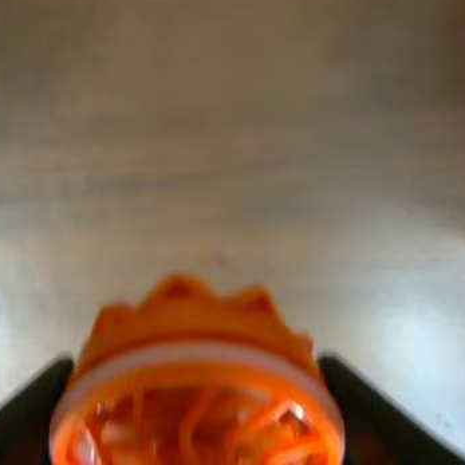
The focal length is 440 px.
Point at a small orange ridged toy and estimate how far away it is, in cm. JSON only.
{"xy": [194, 391], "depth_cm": 7.2}
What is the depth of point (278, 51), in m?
0.14
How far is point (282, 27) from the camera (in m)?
0.14
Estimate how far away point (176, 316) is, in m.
0.08
